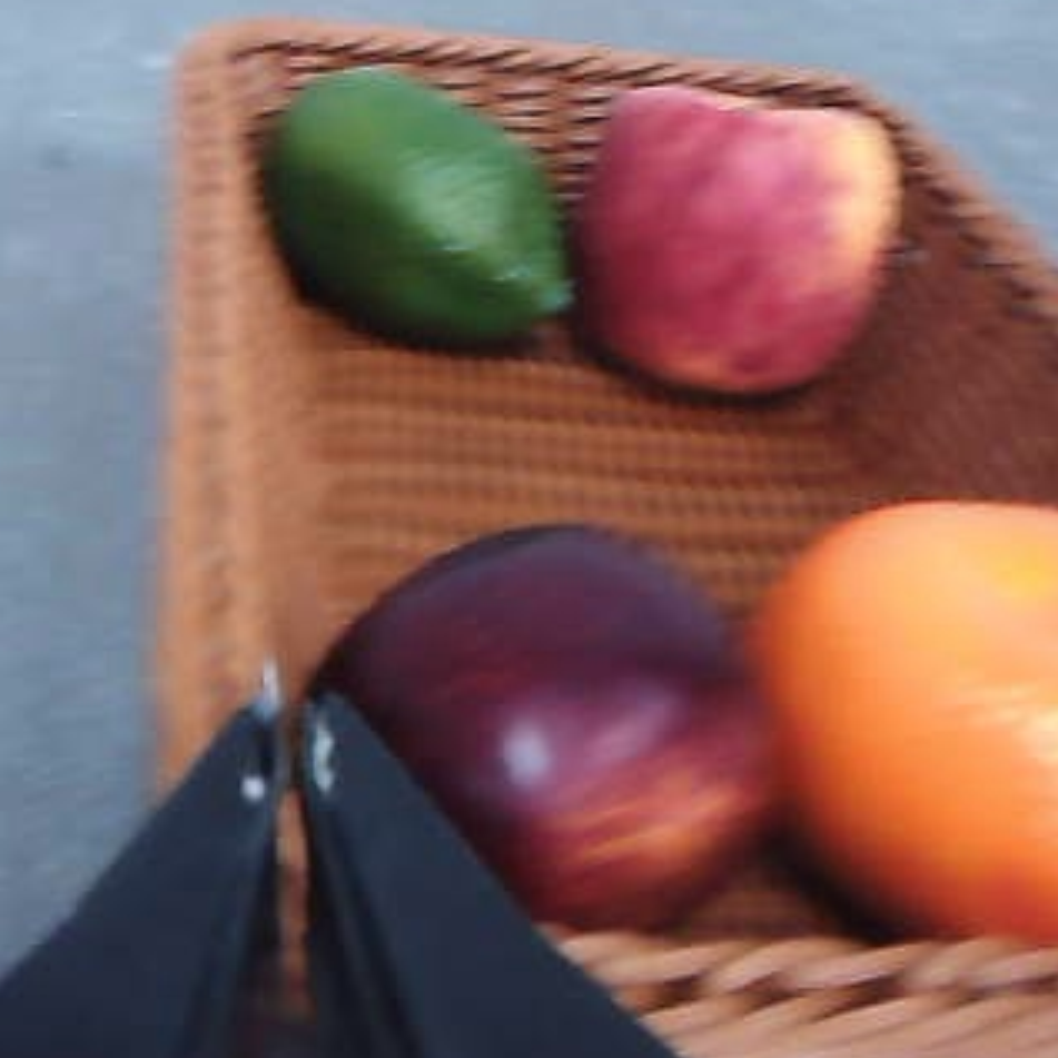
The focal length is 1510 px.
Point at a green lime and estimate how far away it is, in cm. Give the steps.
Pixel: (415, 218)
Endpoints: (276, 133), (565, 306)
Span in pixels = √((565 - 276)² + (306 - 133)²) = 337 px
Actual span ≈ 8.1 cm
Distance = focal length · actual span / span in pixels = 1510 · 8.1 / 337 = 36.3 cm
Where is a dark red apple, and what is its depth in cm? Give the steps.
Pixel: (565, 692)
Endpoints: (436, 558), (727, 872)
Span in pixels = √((727 - 436)² + (872 - 558)²) = 428 px
Actual span ≈ 5.8 cm
Distance = focal length · actual span / span in pixels = 1510 · 5.8 / 428 = 20.5 cm
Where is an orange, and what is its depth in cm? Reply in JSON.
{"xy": [1039, 735], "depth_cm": 20.9}
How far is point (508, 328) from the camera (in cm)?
35.8
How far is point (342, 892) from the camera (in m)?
0.095
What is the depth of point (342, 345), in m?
0.372
